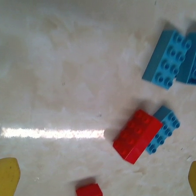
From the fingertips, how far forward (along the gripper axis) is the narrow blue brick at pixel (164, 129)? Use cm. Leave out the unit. 12.4
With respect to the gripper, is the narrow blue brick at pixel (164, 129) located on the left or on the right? right
